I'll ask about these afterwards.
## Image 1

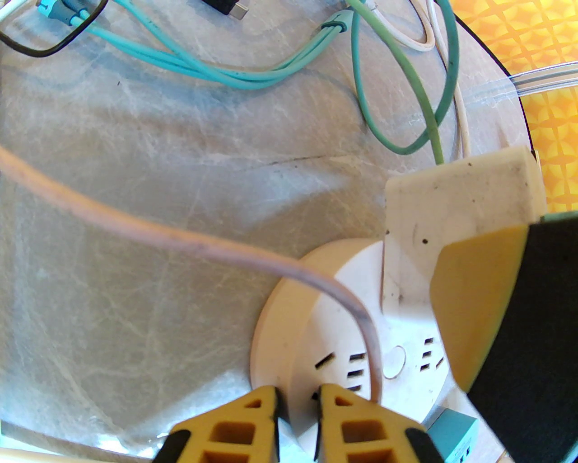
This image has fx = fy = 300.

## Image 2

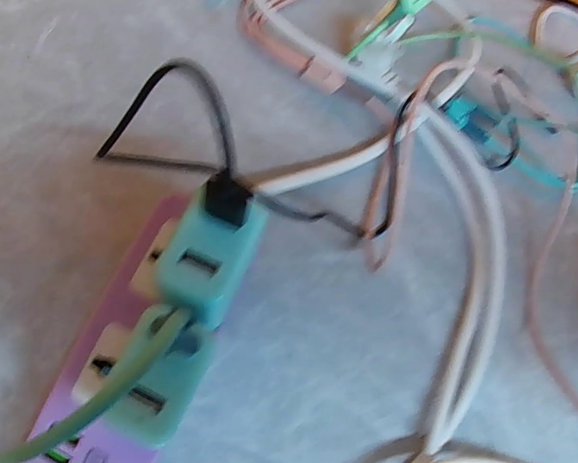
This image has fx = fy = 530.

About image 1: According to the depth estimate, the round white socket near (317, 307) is 8.9 cm from the camera.
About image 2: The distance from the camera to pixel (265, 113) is 28.5 cm.
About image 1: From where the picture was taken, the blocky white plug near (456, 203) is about 7.4 cm away.
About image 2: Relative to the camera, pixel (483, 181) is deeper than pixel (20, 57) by 4.7 cm.
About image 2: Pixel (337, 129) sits 29.3 cm from the camera.
